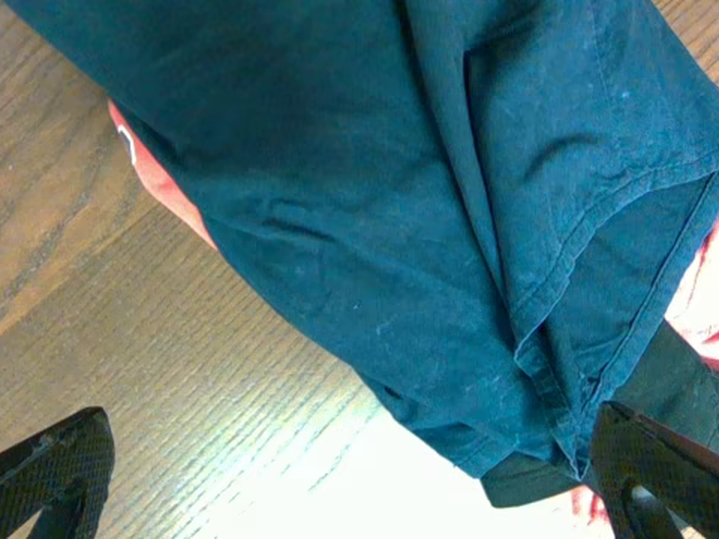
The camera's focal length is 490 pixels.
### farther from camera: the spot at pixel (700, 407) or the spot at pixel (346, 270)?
The spot at pixel (700, 407) is further away.

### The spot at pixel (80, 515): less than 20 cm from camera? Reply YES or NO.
YES

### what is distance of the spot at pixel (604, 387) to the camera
It's about 24.5 cm away.

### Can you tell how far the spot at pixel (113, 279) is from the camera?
Approximately 24.2 cm.

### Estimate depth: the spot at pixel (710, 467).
Roughly 6.9 cm from the viewpoint.

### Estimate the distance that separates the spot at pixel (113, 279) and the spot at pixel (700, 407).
I'd say 31.4 cm.

